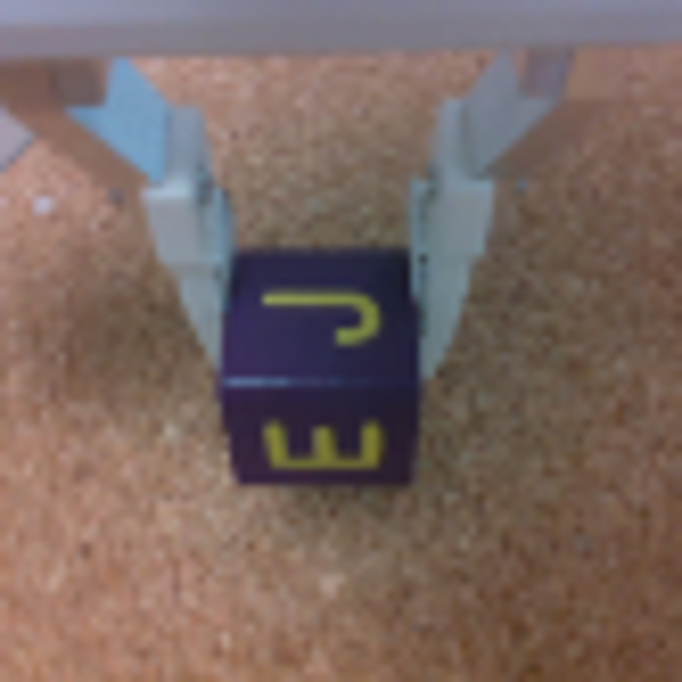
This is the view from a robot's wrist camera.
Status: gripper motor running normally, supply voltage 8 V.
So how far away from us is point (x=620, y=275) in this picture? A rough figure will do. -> 10 in
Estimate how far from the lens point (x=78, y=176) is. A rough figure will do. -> 11 in
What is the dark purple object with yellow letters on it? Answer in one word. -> Block
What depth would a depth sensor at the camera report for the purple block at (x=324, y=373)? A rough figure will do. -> 7 in
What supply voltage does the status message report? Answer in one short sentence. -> The reported supply voltage is 8 V.
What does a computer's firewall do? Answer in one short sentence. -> A firewall filters network traffic to block unwanted connections.
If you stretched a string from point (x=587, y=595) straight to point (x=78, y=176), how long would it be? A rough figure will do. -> 8 in
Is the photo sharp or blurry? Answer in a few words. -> Blurry and low resolution.
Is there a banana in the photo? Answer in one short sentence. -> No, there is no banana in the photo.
